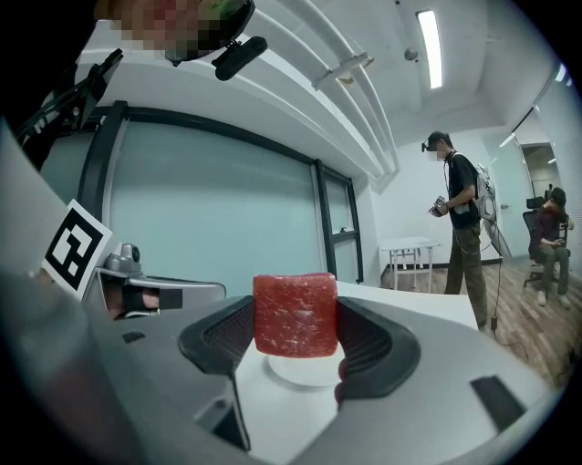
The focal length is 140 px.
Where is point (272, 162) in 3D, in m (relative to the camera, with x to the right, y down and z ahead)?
(-0.156, -0.578, 1.068)

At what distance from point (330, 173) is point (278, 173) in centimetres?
78.6

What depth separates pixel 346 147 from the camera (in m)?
1.47

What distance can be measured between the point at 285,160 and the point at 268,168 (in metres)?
0.25

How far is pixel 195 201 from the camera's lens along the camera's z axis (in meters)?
0.67

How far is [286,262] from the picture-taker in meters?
1.11

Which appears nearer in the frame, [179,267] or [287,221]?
[179,267]

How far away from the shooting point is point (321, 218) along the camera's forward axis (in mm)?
1423

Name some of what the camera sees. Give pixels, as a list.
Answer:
- plate [300, 372]

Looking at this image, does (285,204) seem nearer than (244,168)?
No

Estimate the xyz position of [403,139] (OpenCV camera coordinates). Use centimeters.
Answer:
(232.6, -191.8, 204.9)

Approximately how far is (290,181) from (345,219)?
1.12m

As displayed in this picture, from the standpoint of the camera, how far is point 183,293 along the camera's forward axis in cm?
11.0

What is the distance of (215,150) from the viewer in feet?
2.45

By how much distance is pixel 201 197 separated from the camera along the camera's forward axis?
68.9 cm

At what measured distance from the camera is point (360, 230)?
2.06 meters

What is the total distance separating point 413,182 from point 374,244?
162.4 centimetres

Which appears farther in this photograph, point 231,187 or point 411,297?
point 231,187
